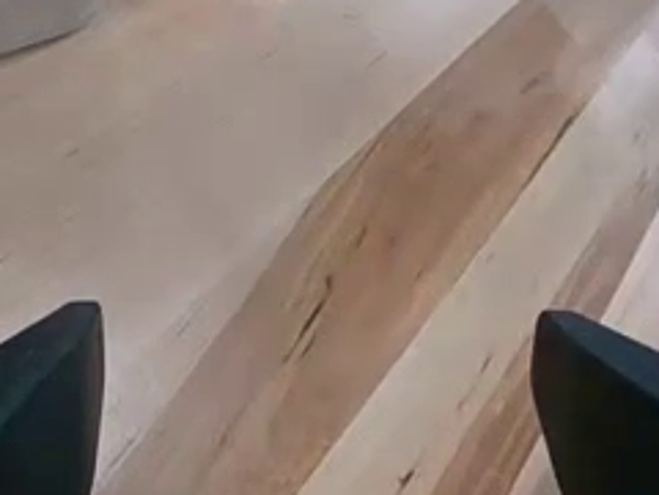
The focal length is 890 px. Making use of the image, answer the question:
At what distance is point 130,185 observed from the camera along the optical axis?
0.188 metres

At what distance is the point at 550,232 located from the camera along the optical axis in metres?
0.273

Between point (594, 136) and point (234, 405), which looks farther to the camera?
point (594, 136)

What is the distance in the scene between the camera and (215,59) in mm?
217

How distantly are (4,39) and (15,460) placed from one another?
0.130 metres

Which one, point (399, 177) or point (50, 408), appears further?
point (399, 177)

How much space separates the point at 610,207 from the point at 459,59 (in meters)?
0.071

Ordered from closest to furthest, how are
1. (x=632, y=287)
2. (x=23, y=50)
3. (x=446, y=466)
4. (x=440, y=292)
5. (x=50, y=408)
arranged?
(x=50, y=408) → (x=23, y=50) → (x=446, y=466) → (x=440, y=292) → (x=632, y=287)

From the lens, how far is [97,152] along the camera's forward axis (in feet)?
0.610

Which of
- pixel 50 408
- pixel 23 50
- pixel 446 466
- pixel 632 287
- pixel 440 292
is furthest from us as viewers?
pixel 632 287

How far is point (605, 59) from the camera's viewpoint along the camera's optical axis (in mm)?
332

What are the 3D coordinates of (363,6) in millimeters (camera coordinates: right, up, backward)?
(10, 71, -259)

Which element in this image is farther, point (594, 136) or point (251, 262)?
point (594, 136)

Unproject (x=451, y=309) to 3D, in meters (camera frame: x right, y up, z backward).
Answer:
(0.031, -0.016, -0.235)

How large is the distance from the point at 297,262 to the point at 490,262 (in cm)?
6.6

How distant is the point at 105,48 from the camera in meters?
0.196

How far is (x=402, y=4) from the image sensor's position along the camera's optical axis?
27.0 centimetres

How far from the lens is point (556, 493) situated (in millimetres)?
232

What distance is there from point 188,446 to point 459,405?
7.7 cm

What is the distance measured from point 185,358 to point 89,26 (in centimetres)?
7.8

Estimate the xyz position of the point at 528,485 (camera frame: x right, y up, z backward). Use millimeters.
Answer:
(49, -59, -228)

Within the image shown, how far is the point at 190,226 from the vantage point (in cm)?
19.4

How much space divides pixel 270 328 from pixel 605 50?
0.200 m
